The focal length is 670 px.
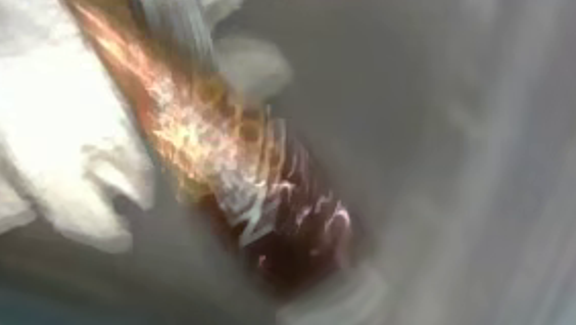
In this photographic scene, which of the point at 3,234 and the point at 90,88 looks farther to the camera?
the point at 3,234

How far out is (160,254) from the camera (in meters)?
0.24

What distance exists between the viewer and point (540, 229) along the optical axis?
0.763ft

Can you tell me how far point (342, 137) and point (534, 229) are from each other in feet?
0.25

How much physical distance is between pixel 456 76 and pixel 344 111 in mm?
39

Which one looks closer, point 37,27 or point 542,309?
point 37,27

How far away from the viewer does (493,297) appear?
237 mm

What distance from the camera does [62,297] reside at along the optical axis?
248mm

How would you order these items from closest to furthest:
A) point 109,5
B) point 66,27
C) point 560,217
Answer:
point 109,5, point 66,27, point 560,217

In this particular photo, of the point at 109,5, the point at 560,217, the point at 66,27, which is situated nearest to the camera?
the point at 109,5

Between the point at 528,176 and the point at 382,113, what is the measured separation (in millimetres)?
55

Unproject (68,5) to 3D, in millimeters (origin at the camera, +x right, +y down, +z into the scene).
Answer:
(-62, -44, 192)

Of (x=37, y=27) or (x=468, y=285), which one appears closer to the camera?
(x=37, y=27)

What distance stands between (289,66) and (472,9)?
62 mm

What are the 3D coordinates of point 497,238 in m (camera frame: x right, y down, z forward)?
(0.074, 0.027, 0.234)

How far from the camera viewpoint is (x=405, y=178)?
232 mm

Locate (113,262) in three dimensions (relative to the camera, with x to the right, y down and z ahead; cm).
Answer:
(-6.5, 3.8, 24.5)

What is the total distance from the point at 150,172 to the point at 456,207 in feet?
0.35

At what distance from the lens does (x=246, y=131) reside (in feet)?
0.63

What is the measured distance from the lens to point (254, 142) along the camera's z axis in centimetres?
19.2

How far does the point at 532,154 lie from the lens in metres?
0.23

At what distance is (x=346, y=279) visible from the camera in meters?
0.24

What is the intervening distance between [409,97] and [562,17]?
5.4 cm
